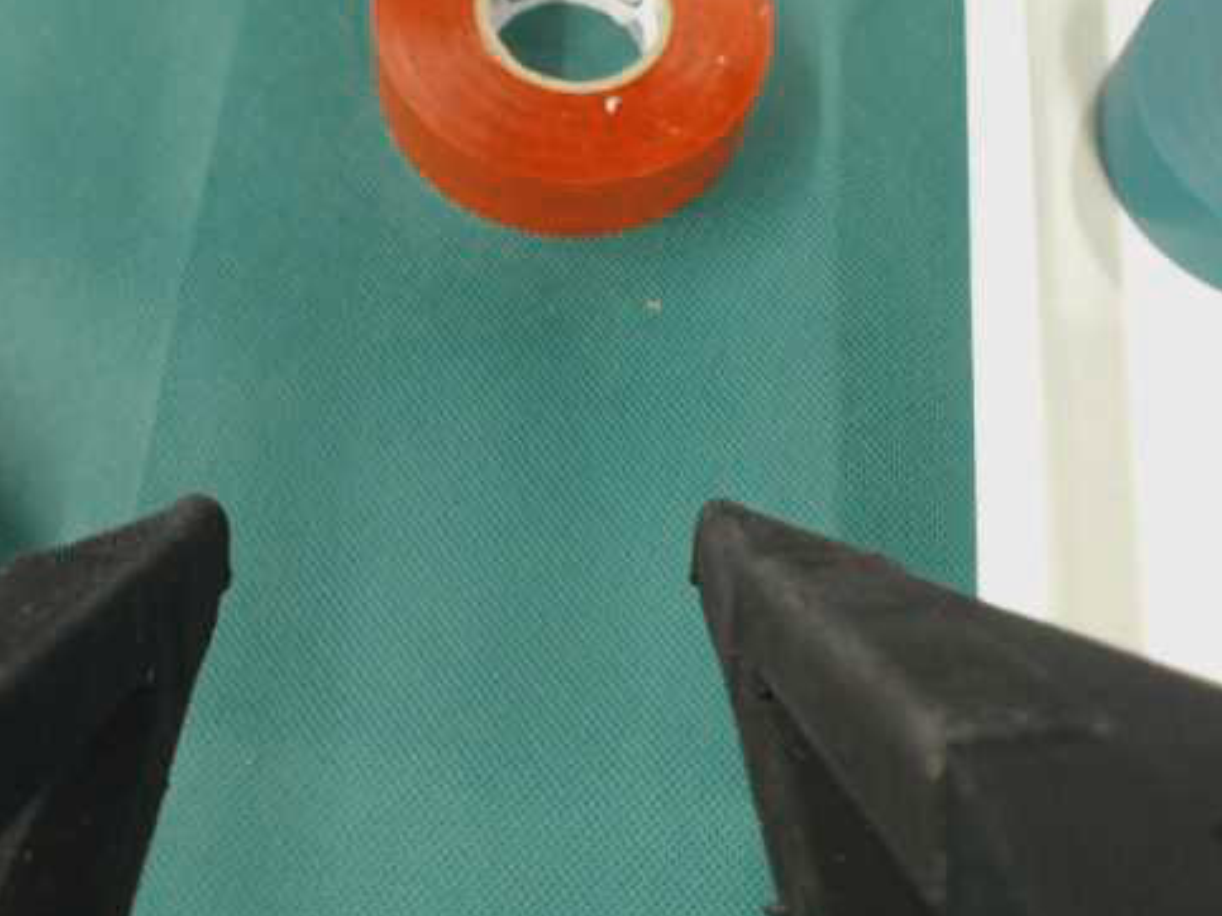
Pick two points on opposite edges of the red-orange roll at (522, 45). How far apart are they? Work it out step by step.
Actual size ≈ 7.3 cm
Opposite edges: (375, 45), (772, 45)
Size in pixels = 772 - 375 = 397 px
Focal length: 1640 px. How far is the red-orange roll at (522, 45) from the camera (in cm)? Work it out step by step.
Depth = focal length * actual size / size in pixels = 1640 * 7.3 / 397 = 30.2 cm
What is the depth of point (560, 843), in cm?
26.3
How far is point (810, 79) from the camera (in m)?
0.321
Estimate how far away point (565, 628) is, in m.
0.277
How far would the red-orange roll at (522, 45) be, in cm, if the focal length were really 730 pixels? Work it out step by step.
Depth = focal length * actual size / size in pixels = 730 * 7.3 / 397 = 13.4 cm
